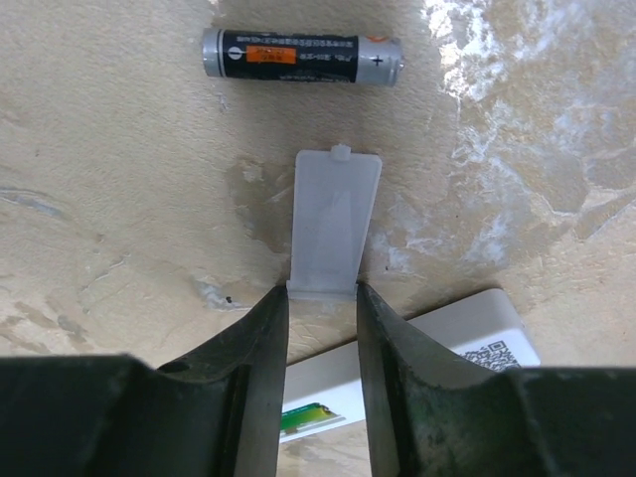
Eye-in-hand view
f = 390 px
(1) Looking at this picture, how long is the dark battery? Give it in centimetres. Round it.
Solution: 4
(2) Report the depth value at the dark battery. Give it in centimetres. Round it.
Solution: 8
